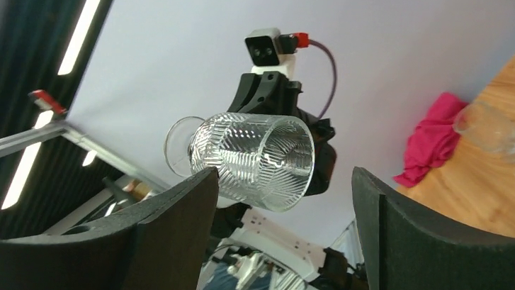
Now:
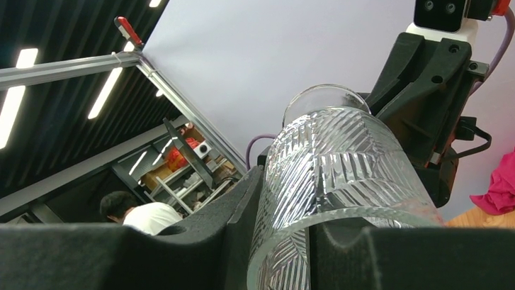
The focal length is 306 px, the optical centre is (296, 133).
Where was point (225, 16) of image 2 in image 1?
[146, 71]
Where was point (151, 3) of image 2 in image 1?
[61, 71]
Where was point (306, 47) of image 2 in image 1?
[227, 84]
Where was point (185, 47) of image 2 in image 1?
[112, 106]
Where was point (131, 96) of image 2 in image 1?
[55, 171]
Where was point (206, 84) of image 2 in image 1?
[140, 137]
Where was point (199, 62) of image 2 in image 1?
[129, 117]
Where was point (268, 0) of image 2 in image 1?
[184, 50]
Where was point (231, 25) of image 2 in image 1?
[154, 78]
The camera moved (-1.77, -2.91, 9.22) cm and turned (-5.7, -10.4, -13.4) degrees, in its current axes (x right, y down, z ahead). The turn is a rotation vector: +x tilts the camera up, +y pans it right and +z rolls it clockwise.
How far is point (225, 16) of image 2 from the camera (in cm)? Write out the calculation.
Match in image 1: (146, 71)
Lens distortion: small
With the camera's turn undone = (146, 71) rotated by (5.7, 10.4, 13.4) degrees = (227, 18)
Parallax in x = 227 - 225 = 2 px, too small to triangulate
Estimated depth ≈ 81.1 cm
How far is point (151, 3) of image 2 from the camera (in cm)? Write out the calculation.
Match in image 1: (61, 71)
Lens distortion: small
With the camera's turn undone = (61, 71) rotated by (5.7, 10.4, 13.4) degrees = (155, 4)
Parallax in x = 155 - 151 = 4 px, too small to triangulate
Estimated depth ≈ 265.2 cm
